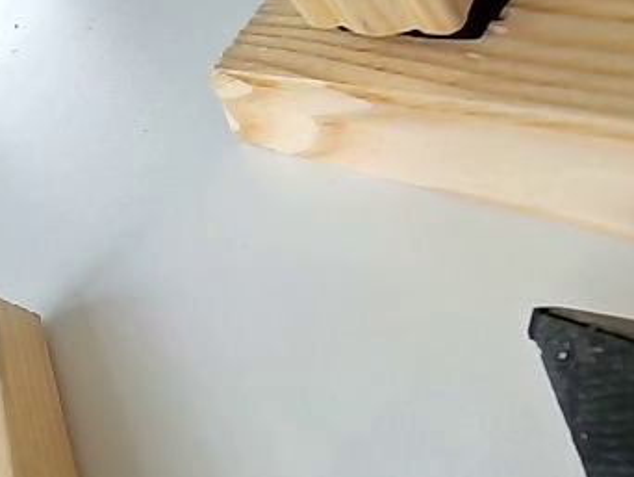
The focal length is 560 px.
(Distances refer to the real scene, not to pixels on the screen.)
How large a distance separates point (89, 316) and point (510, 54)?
0.131m

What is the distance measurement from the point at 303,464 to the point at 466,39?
0.099 meters

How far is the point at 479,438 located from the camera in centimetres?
11.1

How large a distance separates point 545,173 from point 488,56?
27mm

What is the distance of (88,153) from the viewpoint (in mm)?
221

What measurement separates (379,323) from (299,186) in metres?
0.055

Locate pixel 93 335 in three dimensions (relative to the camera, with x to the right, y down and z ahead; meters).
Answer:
(-0.067, 0.029, 0.160)

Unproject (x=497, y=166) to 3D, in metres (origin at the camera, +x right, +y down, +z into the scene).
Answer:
(0.039, -0.015, 0.131)

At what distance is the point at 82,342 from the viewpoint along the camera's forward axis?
160 millimetres

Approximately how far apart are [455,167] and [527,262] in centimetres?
2.8

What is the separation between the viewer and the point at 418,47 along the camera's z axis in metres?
0.138

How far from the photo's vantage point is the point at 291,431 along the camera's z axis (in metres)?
0.124

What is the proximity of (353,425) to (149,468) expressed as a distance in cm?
5.1

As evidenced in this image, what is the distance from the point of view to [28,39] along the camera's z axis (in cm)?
31.2

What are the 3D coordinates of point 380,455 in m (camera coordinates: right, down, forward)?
(0.013, 0.045, 0.115)

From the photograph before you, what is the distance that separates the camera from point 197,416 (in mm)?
132

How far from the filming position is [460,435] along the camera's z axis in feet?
0.368

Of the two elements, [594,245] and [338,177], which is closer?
[594,245]

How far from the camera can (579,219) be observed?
0.129 metres

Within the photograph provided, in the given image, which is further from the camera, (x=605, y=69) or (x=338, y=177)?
(x=338, y=177)
